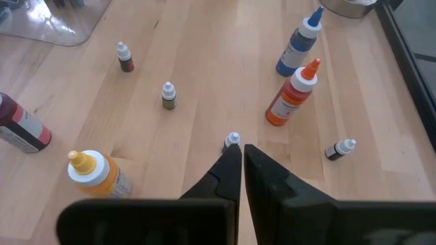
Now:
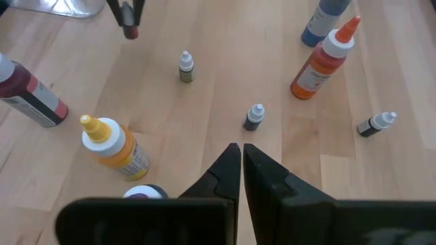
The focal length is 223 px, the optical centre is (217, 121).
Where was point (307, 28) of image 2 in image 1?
[281, 60]
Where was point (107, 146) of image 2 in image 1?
[91, 178]
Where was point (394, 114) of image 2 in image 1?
[354, 141]
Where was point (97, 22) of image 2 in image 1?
[84, 49]
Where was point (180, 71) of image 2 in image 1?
[163, 99]
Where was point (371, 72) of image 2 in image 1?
[338, 100]
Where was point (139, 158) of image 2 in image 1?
[122, 185]
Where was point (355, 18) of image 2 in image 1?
[316, 60]
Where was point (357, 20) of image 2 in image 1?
[318, 62]
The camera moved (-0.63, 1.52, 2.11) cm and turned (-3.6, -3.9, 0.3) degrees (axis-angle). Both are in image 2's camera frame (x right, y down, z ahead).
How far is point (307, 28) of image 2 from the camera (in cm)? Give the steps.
In image 1: (281, 60)
Lens distortion: small
With the camera's turn undone = (281, 60) rotated by (3.6, 3.9, -0.3) degrees = (299, 43)
Disparity in y = 43 - 28 = 15 px
Pixels from centre = 43 - 121 = -78 px
Depth = (focal length * move down - pixels from centre * move ahead) / disparity = (223 * 1.52 - (-78) * 2.11) / 15 = (338.96 - (-164.58)) / 15 = 503.54 / 15 = 33.6 cm
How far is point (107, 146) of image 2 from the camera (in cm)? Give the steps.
In image 1: (91, 178)
Lens distortion: small
With the camera's turn undone = (91, 178) rotated by (3.6, 3.9, -0.3) degrees = (112, 162)
Disparity in y = 162 - 146 = 16 px
Pixels from centre = 162 - 121 = 41 px
Depth = (focal length * move down - pixels from centre * move ahead) / disparity = (223 * 1.52 - 41 * 2.11) / 16 = (338.96 - 86.51) / 16 = 252.45 / 16 = 15.8 cm
